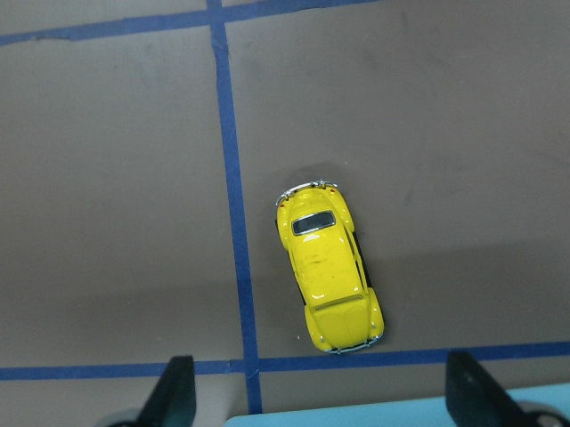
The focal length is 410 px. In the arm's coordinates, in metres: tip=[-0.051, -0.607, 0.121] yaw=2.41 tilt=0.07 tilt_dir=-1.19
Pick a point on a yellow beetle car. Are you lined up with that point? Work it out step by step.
Yellow beetle car: at (315, 226)
Going straight down, the gripper lands at: (317, 302)
Error right in the image ≈ 0.000 m
Error up in the image ≈ 0.045 m
Image right, in the arm's axes = (cos(yaw), sin(yaw)) = (cos(2.41), sin(2.41)) = (-0.744, 0.668)
Image up, in the arm's axes = (-sin(yaw), cos(yaw)) = (-0.668, -0.744)
Move = error right · image right + error up · image up = 0.000 · (-0.744, 0.668) + 0.045 · (-0.668, -0.744) = (-0.030, -0.033) m
Goal = tip + move = (-0.051, -0.607) + (-0.030, -0.033) = (-0.081, -0.640) m
Length of the move = √((-0.030)² + (-0.033)²) = 0.045 m
Lined up (within 0.02 m)? 0.045 ≥ 0.02, so no
